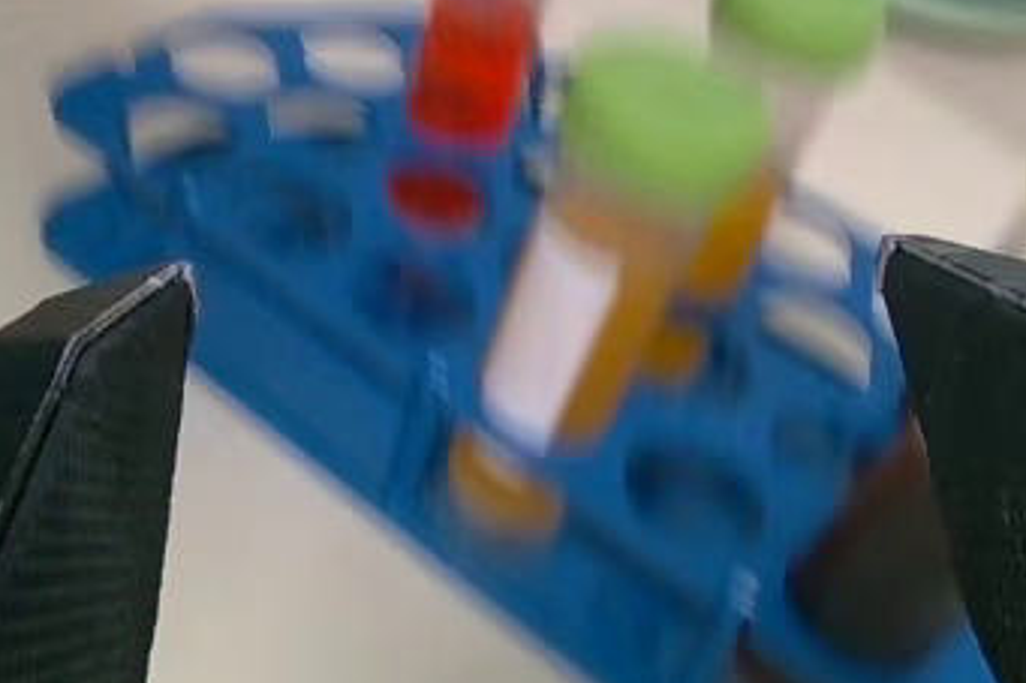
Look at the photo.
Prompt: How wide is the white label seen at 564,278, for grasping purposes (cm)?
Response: 1.7cm.

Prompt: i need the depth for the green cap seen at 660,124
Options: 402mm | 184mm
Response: 184mm

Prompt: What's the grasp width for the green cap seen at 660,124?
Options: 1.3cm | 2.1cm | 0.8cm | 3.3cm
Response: 3.3cm

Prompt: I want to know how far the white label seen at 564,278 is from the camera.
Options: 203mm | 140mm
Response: 203mm

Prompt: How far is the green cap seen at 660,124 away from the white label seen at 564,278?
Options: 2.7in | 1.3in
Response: 1.3in

